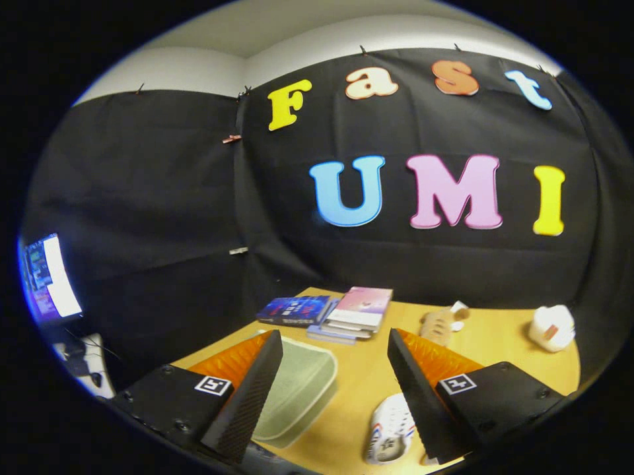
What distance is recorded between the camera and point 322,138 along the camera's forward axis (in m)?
0.955

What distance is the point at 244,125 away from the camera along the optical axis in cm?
123.2

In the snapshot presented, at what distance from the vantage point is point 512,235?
0.582m

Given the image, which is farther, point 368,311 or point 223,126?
point 223,126

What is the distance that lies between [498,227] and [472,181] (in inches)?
8.91

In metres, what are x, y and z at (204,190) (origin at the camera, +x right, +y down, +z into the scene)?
(-0.652, -0.308, 1.105)

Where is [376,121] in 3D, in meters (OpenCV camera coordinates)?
(0.244, -0.586, 0.795)

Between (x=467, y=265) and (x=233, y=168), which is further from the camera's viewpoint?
(x=233, y=168)

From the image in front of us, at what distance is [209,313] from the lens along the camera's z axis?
0.997 metres

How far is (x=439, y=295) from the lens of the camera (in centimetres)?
78.3

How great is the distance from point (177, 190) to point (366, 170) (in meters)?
0.965

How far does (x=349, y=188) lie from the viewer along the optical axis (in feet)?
3.049

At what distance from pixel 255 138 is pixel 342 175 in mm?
684

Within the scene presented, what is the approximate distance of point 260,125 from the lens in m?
1.158

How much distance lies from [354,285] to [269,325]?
47.0 cm

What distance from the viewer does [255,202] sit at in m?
1.265

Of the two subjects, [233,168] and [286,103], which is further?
[233,168]

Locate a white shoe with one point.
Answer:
[390,429]
